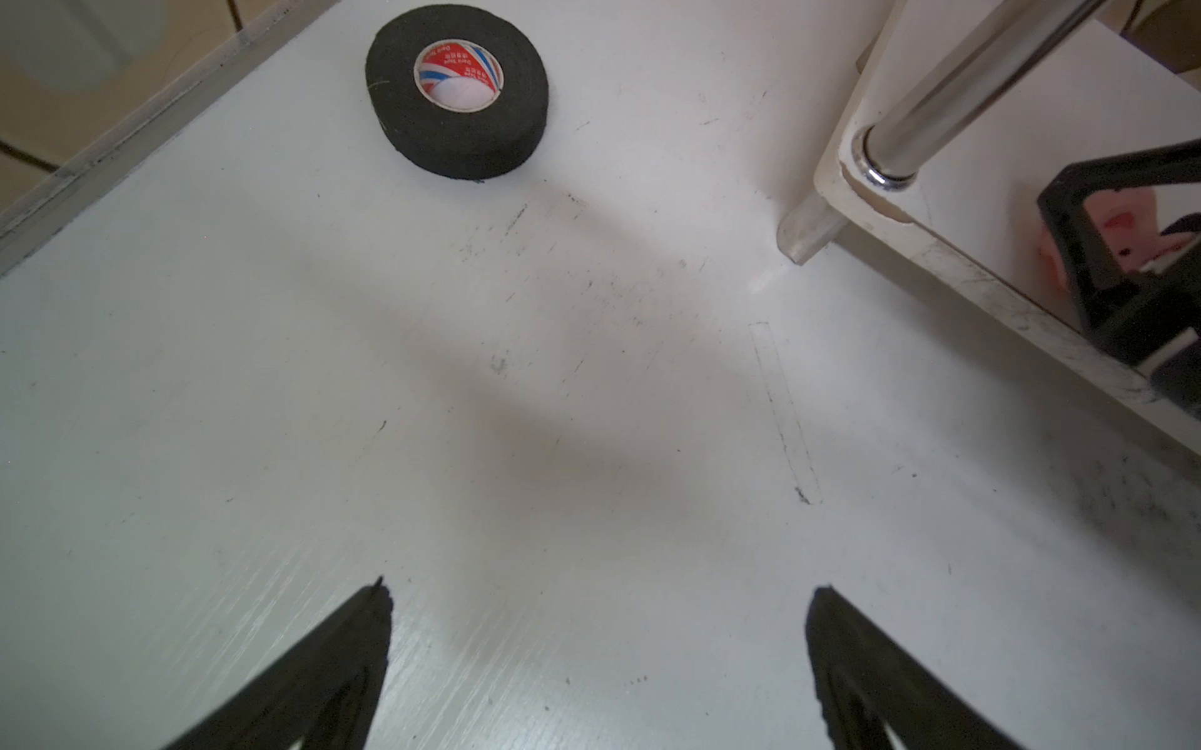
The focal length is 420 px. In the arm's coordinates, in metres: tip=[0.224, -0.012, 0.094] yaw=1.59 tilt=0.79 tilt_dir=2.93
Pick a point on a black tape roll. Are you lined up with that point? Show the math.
Black tape roll: pixel (456, 87)
Going straight down, the gripper lands at: (552, 563)
Offset right in the image ≈ -0.060 m
Offset up in the image ≈ 0.227 m
Image right, in the arm's axes = (cos(yaw), sin(yaw)) = (cos(1.59), sin(1.59)) = (-0.019, 1.000)
Image up, in the arm's axes = (-sin(yaw), cos(yaw)) = (-1.000, -0.019)
Move = offset right × image right + offset up × image up = -0.060 × (-0.019, 1.000) + 0.227 × (-1.000, -0.019) = (-0.226, -0.064) m
Goal = tip + move = (0.224, -0.012) + (-0.226, -0.064) = (-0.002, -0.076) m
Length of the move = √((-0.226)² + (-0.064)²) = 0.235 m
Lined up (within 0.02 m)? 0.235 ≥ 0.02, so no
